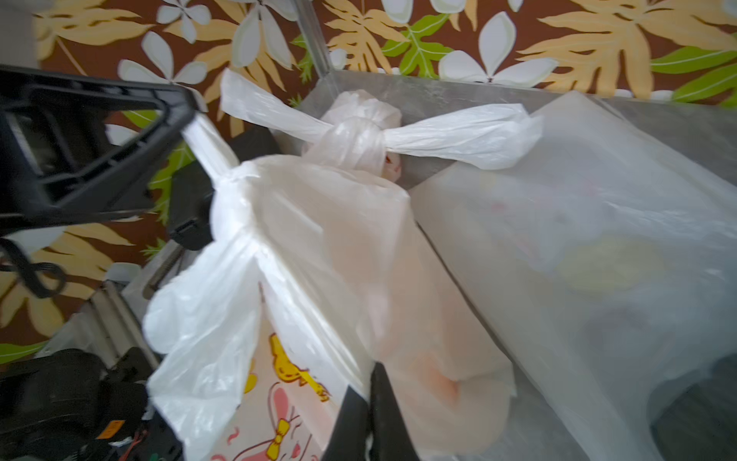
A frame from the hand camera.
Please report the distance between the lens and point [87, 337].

About 47.1 centimetres

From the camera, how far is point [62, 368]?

About 28.1 centimetres

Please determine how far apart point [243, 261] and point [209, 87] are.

About 62.8 centimetres

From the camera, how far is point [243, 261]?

About 10.3 centimetres

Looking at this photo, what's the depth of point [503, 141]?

About 25.0 centimetres

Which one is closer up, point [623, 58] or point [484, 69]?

Point [623, 58]

